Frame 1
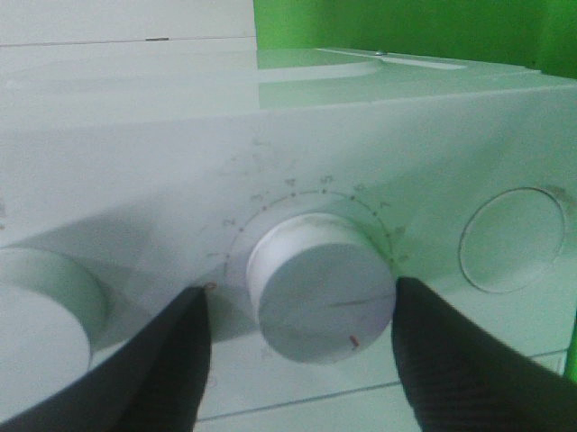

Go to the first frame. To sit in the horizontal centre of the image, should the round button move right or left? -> Left.
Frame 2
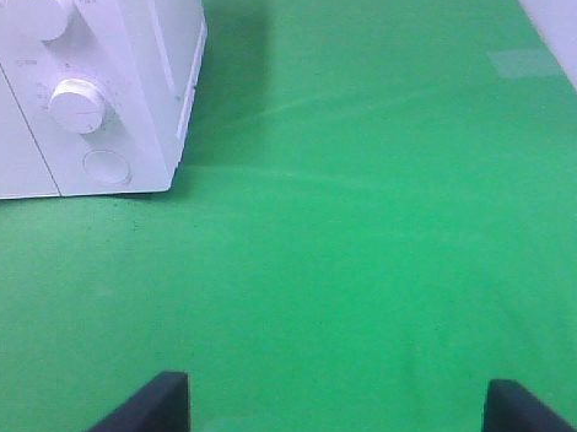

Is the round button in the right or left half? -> Left.
